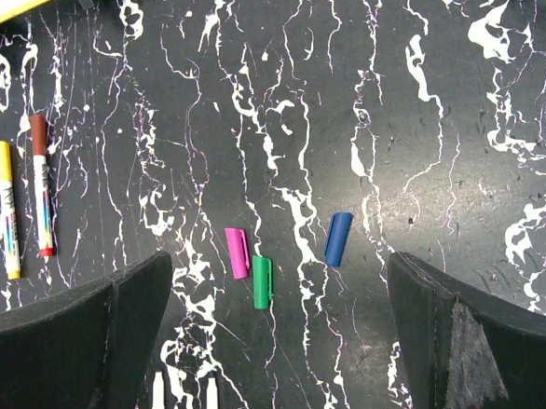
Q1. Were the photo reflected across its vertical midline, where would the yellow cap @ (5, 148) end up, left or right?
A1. right

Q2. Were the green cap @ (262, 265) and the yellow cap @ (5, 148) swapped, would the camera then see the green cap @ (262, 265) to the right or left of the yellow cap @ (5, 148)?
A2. left

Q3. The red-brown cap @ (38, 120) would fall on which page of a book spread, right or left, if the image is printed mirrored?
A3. right

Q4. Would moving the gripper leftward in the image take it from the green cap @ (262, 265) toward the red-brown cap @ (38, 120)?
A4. yes

